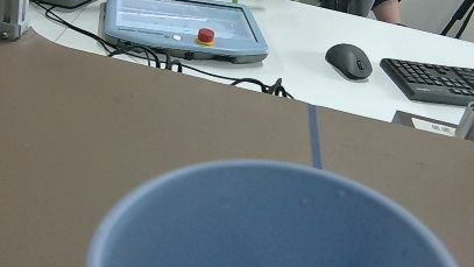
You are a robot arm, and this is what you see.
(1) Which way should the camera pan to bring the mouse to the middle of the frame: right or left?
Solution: Right.
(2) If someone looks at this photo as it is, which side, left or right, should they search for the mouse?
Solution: Right.
